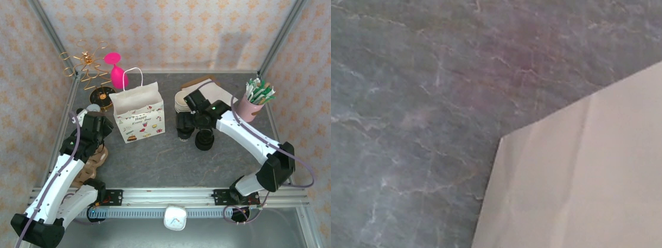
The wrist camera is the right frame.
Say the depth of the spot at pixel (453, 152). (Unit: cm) 30.3 centimetres
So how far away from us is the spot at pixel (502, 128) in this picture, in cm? 32.2 centimetres
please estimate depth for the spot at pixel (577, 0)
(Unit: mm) 375 millimetres
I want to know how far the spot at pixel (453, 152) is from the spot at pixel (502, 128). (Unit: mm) 40 millimetres
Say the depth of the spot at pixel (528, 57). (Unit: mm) 343 millimetres
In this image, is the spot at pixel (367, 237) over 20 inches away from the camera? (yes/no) no
